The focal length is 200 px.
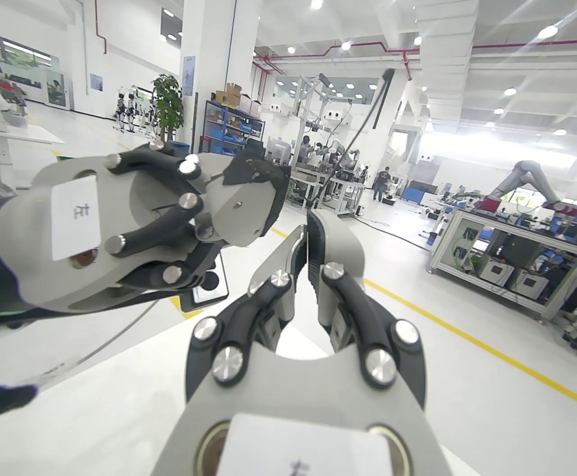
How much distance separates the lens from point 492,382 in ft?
4.254

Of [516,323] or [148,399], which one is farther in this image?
[516,323]

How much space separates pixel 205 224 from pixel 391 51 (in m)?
9.484

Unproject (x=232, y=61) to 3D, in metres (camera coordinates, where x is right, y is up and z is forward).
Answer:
(-1.746, 3.843, 4.799)

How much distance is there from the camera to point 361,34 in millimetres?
6751

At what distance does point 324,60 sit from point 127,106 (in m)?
7.125

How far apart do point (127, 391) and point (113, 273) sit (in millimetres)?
343

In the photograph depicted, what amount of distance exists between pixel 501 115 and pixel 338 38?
6.055 m

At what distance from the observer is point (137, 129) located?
6509 millimetres

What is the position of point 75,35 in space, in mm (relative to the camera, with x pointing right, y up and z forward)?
(-6278, 5118, 5395)

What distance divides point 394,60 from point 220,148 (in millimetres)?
6817

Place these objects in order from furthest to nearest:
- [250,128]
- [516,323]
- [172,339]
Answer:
[250,128], [516,323], [172,339]

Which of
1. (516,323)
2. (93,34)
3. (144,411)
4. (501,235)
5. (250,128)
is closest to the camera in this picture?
(144,411)

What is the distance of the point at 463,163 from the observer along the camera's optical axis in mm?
6945

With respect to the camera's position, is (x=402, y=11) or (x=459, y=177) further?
(x=459, y=177)

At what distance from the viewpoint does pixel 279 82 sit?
7.782 metres

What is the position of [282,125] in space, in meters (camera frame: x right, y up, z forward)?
(-0.844, 3.545, 7.327)

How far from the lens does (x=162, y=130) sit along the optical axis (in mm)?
4993

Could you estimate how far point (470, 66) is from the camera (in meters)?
6.589

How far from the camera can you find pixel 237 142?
4.855 m

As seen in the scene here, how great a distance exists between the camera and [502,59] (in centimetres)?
612.0

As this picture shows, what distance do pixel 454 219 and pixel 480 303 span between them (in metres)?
1.006

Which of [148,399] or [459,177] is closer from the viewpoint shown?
[148,399]
